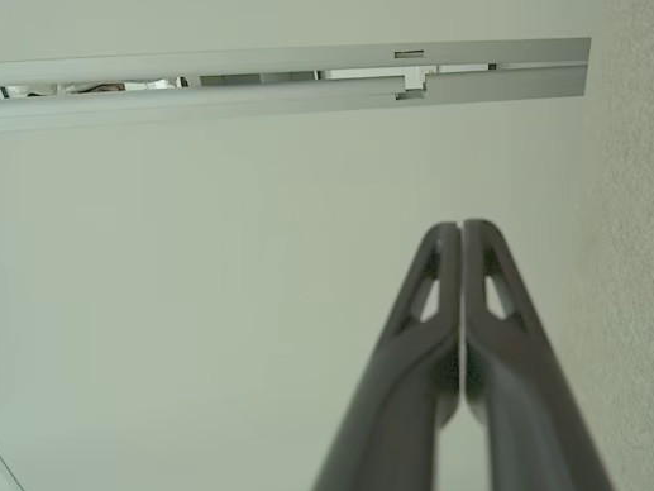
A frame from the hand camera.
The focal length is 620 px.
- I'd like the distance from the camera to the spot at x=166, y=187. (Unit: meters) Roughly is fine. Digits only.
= 0.88
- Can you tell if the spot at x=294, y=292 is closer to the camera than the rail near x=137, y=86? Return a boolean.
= false
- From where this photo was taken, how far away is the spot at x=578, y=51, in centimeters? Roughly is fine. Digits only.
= 71
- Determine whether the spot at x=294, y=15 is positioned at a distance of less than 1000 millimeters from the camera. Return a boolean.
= true
